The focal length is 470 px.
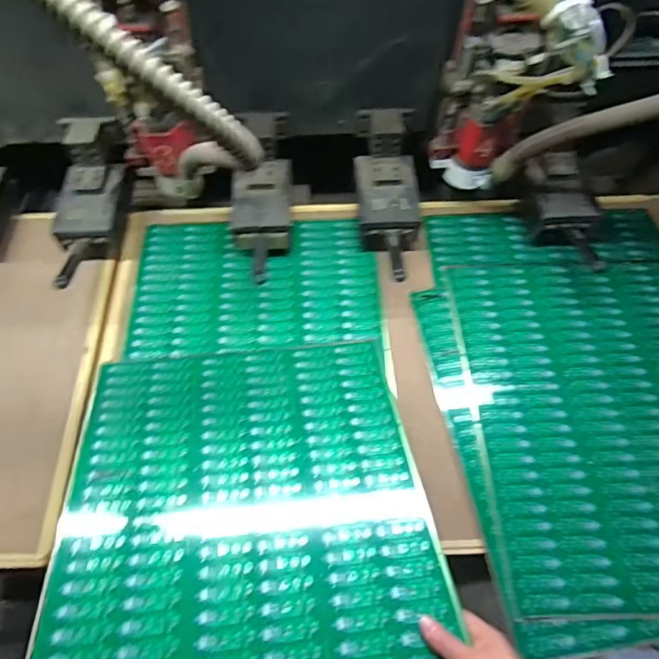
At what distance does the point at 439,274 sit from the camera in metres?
0.860

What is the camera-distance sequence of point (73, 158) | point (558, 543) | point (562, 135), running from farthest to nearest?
point (73, 158)
point (562, 135)
point (558, 543)

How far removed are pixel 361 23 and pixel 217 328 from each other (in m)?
0.534

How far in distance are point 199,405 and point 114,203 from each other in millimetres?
420

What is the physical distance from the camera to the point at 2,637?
611 mm

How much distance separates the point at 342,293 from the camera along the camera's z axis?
2.733ft

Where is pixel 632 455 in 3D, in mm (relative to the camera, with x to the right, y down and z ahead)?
(434, 182, 691)

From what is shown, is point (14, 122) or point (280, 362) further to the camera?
point (14, 122)

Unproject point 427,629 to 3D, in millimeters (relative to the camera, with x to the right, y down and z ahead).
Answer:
(102, 314, 488)

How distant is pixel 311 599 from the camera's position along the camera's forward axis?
0.508 metres

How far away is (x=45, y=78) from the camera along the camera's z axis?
781 millimetres

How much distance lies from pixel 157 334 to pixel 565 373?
2.198 ft

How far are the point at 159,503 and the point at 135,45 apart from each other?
49.4cm

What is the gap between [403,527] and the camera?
57.6 cm

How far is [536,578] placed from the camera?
607 mm

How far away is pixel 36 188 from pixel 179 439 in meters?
0.853

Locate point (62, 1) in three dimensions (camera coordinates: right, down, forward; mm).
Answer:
(-226, -278, 388)

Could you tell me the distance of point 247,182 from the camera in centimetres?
82.5

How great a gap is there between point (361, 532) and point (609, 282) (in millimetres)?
626

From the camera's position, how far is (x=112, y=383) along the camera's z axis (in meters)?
0.688

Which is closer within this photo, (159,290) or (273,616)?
(273,616)

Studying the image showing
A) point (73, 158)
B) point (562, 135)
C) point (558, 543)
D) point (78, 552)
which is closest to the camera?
point (78, 552)

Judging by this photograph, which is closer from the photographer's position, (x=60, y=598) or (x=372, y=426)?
(x=60, y=598)
